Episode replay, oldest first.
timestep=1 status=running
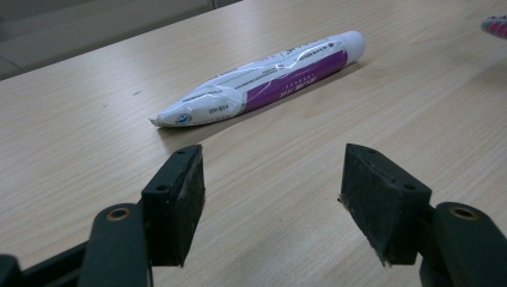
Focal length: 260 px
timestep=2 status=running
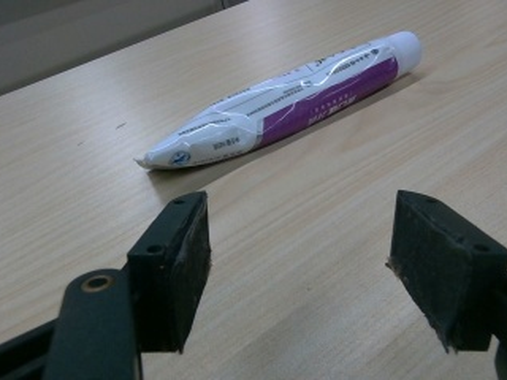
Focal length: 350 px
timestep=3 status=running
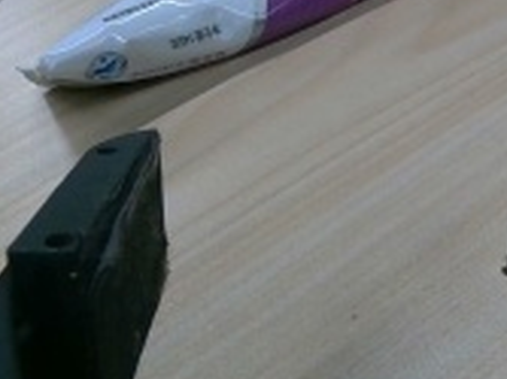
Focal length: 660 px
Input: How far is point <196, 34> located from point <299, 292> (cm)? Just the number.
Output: 8.6
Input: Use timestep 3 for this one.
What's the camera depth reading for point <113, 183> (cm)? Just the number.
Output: 8.6
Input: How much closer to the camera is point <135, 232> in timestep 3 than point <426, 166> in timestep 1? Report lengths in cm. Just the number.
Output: 6.0
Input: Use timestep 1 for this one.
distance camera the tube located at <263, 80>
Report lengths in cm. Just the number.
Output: 20.6
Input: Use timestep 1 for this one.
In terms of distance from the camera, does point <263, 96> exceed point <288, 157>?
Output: Yes
